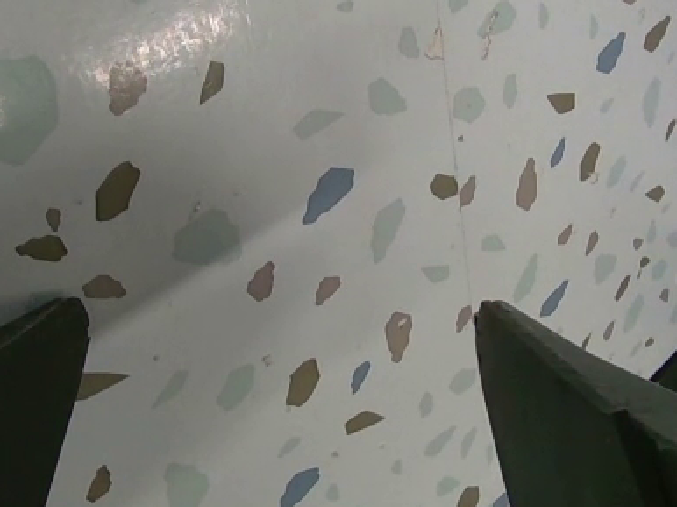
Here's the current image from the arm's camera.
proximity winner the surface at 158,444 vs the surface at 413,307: The surface at 158,444
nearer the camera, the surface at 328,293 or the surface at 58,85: The surface at 58,85
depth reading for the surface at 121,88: 14 centimeters
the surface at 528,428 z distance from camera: 11 centimeters
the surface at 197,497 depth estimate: 20 centimeters
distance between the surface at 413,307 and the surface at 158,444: 9 centimeters
